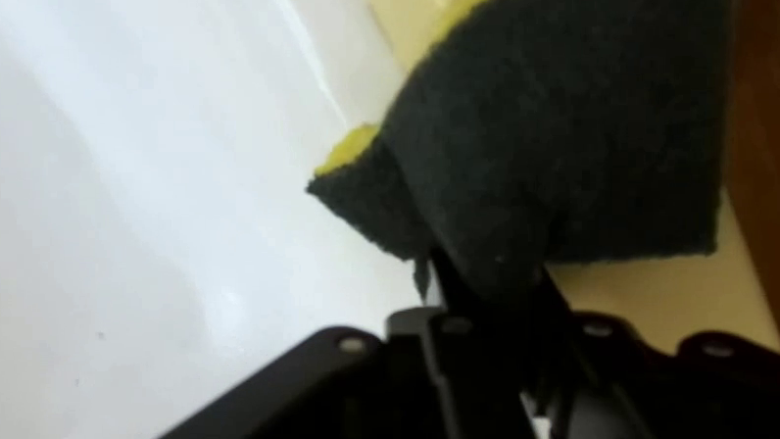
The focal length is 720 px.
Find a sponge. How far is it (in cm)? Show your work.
Position in the image: (539, 155)
Edges: (391, 106), (723, 125)
Size in pixels = sqrt((723 - 391)^2 + (125 - 106)^2) = 333 px
Actual size: about 5.8 cm
Distance from the camera = focal length * actual size / size in pixels = 720 * 5.8 / 333 = 12.5 cm
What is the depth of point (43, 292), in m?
0.31
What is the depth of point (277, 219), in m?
0.33
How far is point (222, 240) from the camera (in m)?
0.33
